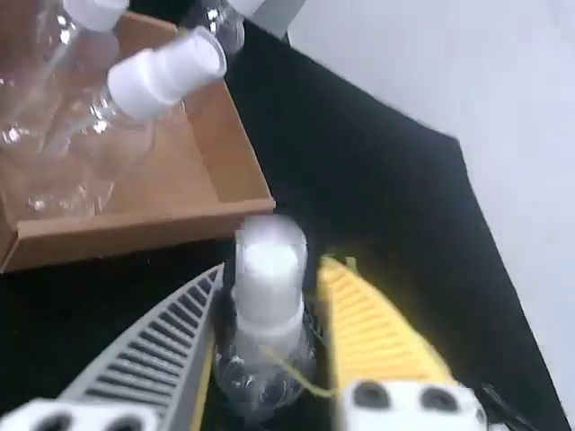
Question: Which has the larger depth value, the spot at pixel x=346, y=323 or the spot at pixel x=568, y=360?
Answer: The spot at pixel x=568, y=360

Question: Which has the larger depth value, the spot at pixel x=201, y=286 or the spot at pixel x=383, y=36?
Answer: The spot at pixel x=383, y=36

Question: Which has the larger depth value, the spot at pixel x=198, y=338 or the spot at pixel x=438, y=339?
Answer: The spot at pixel x=438, y=339

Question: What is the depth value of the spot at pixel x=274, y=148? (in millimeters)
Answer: Approx. 402 millimetres

